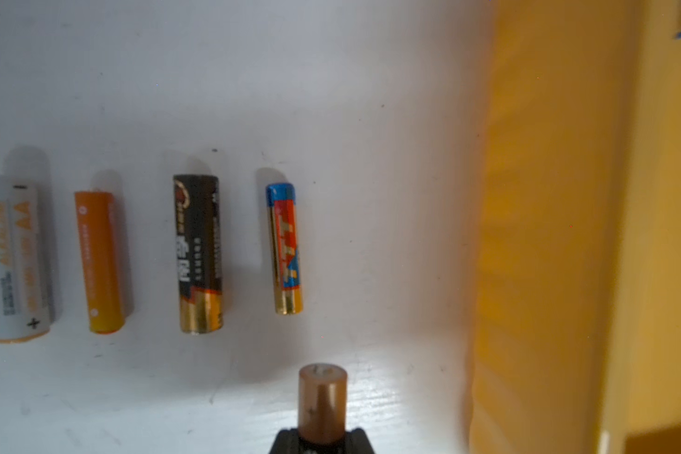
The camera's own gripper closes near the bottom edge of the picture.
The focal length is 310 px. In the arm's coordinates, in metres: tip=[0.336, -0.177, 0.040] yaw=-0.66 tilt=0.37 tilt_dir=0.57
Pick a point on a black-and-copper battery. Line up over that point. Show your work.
Black-and-copper battery: at (321, 400)
Where the gripper would land: (324, 441)
Offset right in the image ~ -0.003 m
Offset up in the image ~ 0.020 m
Image right, in the arm's axes = (cos(yaw), sin(yaw)) = (cos(-0.66), sin(-0.66)) = (0.790, -0.613)
Image up, in the arm's axes = (-sin(yaw), cos(yaw)) = (0.613, 0.790)
Move = offset right * image right + offset up * image up = -0.003 * (0.790, -0.613) + 0.020 * (0.613, 0.790) = (0.010, 0.018) m
Target = tip + move = (0.336, -0.177) + (0.010, 0.018) = (0.346, -0.159) m
Distance to move = sqrt(0.010**2 + 0.018**2) = 0.021 m
Lined up before the move (within 0.02 m)? 0.021 >= 0.02, so no
